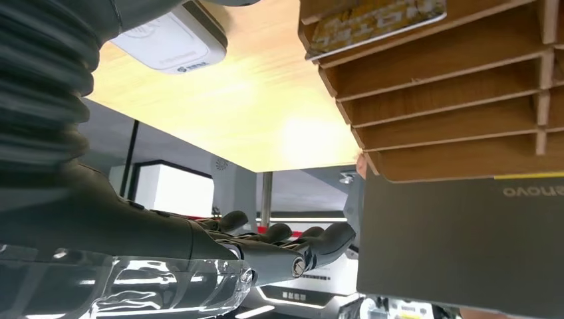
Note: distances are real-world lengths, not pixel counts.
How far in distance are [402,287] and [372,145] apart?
17.3cm

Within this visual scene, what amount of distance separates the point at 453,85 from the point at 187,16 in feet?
0.64

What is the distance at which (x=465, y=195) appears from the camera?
0.962ft

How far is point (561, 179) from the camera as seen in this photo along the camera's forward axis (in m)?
0.26

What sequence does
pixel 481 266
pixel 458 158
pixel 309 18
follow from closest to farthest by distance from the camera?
pixel 309 18, pixel 458 158, pixel 481 266

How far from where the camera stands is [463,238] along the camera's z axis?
28.0 centimetres

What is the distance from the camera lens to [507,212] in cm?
26.8

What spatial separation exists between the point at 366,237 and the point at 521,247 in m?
0.14

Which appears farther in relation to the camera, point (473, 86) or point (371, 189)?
point (371, 189)

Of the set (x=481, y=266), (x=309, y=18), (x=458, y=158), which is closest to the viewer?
(x=309, y=18)

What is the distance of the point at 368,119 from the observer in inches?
7.19

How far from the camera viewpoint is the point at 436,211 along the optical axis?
30.2cm

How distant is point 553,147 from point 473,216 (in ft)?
0.47

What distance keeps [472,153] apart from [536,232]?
0.14 m

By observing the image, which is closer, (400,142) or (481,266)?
(400,142)

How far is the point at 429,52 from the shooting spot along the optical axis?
146 millimetres

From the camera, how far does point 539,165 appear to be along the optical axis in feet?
0.53

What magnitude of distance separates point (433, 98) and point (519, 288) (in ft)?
0.65

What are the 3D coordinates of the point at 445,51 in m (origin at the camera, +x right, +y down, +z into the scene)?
(0.078, -0.051, 0.141)

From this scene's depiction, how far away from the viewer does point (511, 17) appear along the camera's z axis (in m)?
0.13

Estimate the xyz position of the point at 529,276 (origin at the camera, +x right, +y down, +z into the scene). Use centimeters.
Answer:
(20.2, 9.7, 24.1)

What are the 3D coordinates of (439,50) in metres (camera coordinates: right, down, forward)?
(0.076, -0.052, 0.144)

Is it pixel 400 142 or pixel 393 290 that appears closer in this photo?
pixel 400 142
